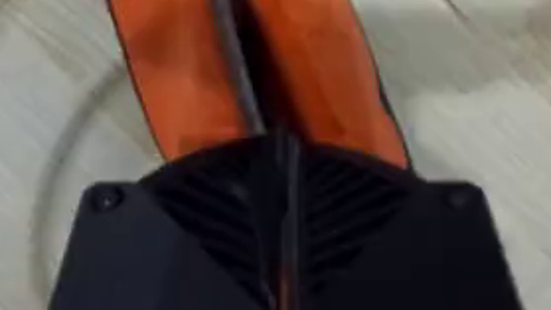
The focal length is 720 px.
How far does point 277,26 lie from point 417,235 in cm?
7.0

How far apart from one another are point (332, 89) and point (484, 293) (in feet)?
0.243

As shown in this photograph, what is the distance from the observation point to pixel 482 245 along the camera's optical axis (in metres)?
0.151

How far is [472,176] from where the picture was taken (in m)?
0.312

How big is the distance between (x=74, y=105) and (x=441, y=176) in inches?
6.23

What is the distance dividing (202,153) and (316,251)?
0.133 ft

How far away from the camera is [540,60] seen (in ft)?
1.002

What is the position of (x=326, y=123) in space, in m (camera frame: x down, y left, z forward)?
(-0.009, -0.014, 0.196)

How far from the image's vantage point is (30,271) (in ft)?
1.028

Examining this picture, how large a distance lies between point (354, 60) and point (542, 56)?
140mm

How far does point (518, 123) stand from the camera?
309mm

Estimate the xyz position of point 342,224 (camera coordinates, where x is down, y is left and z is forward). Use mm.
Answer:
(15, -15, 160)

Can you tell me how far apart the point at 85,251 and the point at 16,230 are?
0.562ft

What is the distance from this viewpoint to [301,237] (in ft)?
0.517

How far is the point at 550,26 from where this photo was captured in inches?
11.95

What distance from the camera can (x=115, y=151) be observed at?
30.6cm

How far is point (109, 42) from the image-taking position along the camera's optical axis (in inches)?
11.78

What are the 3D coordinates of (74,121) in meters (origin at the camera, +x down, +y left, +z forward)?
(-0.014, 0.084, 0.304)
